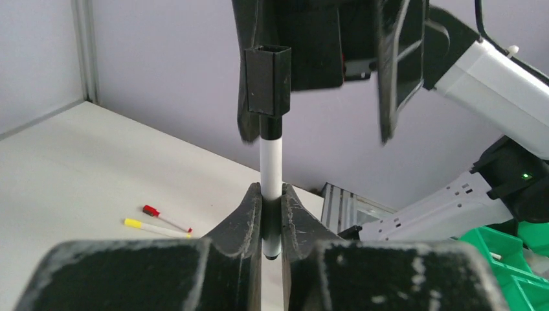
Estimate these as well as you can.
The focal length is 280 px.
For pixel (x=491, y=262) versus pixel (x=124, y=121), the deeper object is pixel (x=124, y=121).
For pixel (x=17, y=67) versus pixel (x=234, y=232), the deeper object is pixel (x=17, y=67).
For pixel (x=193, y=40) versus pixel (x=296, y=46), the deeper object is pixel (x=193, y=40).
Seen from the camera, pixel (x=35, y=295) lies at a depth of 3.0 cm.
Pixel (x=124, y=121) and pixel (x=193, y=40) are 29.1 cm apart.
